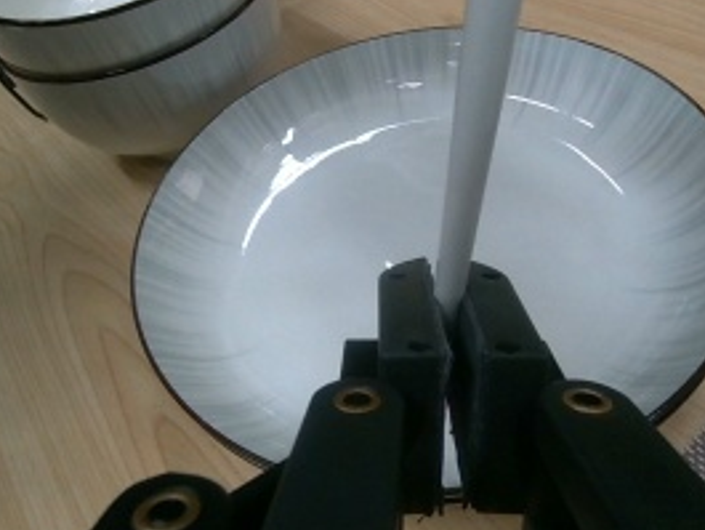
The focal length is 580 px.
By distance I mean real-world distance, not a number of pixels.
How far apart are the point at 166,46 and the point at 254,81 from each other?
0.041 metres

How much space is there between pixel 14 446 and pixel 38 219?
113 millimetres

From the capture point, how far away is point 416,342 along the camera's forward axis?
0.081 m

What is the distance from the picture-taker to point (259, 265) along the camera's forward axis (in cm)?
20.4

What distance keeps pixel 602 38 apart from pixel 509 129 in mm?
95

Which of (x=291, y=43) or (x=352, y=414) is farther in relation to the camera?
(x=291, y=43)

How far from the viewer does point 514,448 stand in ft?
0.257

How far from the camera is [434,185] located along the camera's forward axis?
0.214 meters

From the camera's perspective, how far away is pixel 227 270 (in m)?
0.201

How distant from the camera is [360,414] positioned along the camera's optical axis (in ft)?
0.228

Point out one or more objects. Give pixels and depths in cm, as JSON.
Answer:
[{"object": "wide plate", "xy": [615, 193], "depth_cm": 18.7}, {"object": "stacked bowls", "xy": [137, 86], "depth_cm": 21.1}]

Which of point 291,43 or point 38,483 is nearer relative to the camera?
point 38,483

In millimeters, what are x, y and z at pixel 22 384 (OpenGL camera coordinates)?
(-117, -43, -210)

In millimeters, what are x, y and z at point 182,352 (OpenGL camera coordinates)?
(-48, -25, -164)

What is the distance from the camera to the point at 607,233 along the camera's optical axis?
0.181m

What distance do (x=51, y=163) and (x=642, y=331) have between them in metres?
0.277

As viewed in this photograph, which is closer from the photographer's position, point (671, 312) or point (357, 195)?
point (671, 312)

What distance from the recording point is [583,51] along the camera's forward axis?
0.202m
